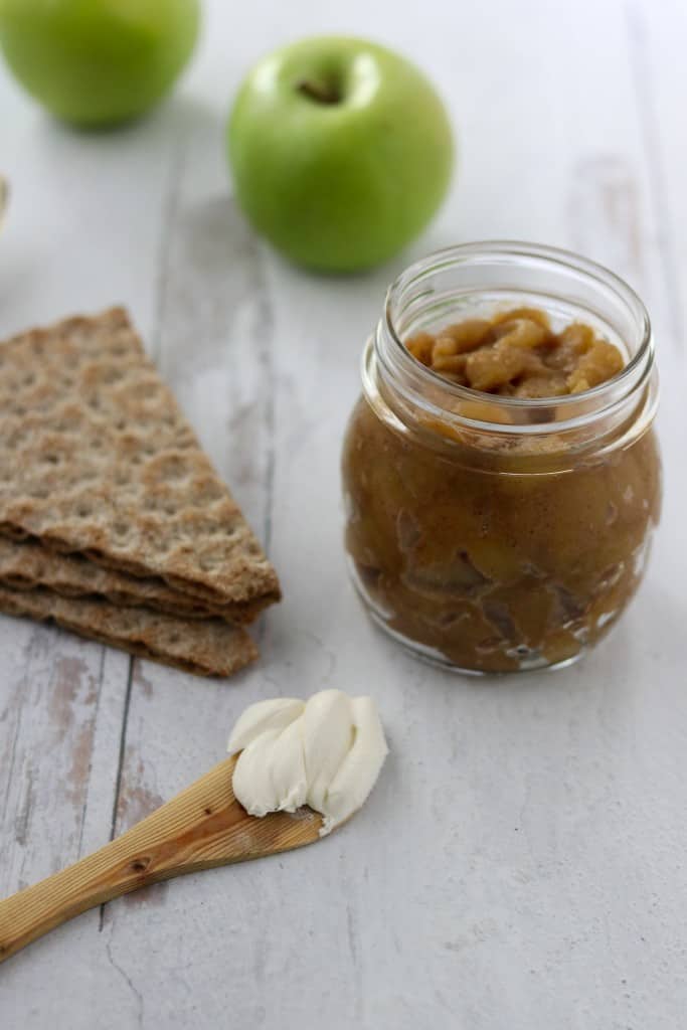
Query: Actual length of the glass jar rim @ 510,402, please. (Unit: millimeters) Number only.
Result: 65
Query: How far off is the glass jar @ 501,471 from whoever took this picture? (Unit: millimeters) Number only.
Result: 403
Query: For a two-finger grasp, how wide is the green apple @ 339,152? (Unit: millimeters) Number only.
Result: 72
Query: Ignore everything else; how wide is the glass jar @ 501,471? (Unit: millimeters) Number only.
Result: 75
